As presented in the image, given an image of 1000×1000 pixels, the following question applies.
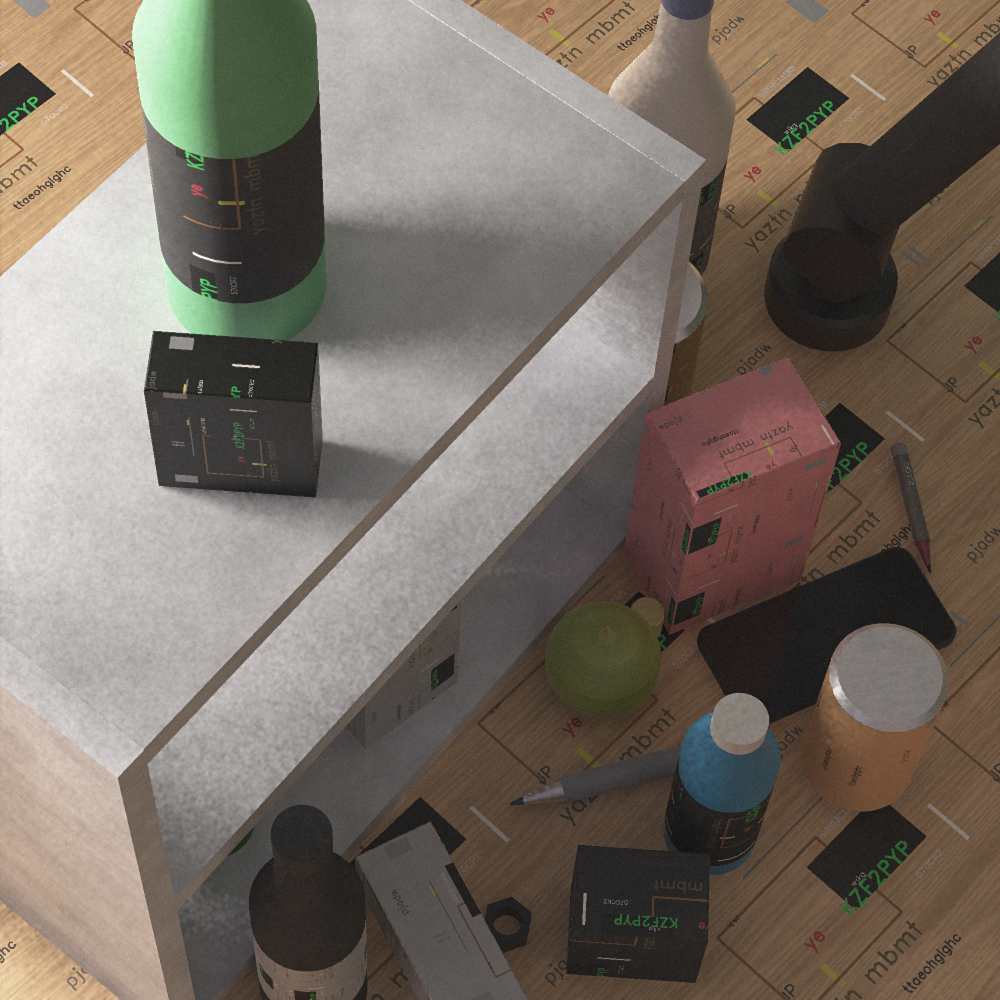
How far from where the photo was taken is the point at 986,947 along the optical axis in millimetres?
1516

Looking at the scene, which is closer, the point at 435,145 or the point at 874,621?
the point at 435,145

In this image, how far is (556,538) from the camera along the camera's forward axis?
161.5 cm

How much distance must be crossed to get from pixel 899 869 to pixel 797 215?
401 millimetres

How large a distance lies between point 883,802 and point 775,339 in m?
0.329

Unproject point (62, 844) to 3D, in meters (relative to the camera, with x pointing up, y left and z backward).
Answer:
(-0.168, 0.214, -1.300)

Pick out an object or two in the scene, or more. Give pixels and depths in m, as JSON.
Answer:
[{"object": "box", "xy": [638, 913], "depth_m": 1.445}]

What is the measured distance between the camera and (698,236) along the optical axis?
5.351 ft

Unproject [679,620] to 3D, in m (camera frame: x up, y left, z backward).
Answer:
(-0.072, -0.108, -1.592)

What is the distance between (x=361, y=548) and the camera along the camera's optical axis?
4.596 ft

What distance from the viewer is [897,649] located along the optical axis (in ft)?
4.821

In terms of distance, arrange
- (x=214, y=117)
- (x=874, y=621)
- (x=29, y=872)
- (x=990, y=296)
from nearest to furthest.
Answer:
(x=214, y=117) < (x=29, y=872) < (x=874, y=621) < (x=990, y=296)

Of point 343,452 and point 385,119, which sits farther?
point 385,119

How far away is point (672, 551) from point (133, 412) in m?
0.416

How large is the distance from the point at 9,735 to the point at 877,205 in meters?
0.649

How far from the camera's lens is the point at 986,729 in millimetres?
1582

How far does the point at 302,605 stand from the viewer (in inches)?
54.47

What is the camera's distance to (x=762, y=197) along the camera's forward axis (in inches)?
69.46
